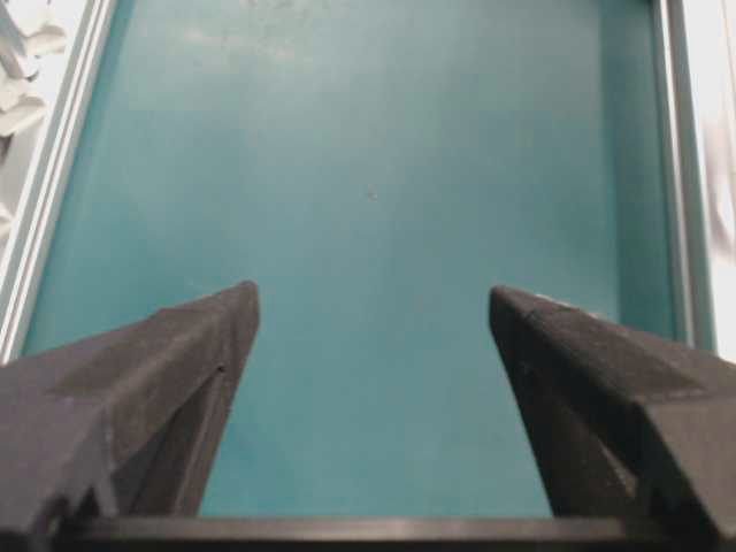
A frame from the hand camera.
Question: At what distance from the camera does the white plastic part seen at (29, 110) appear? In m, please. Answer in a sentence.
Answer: The depth is 0.263 m.

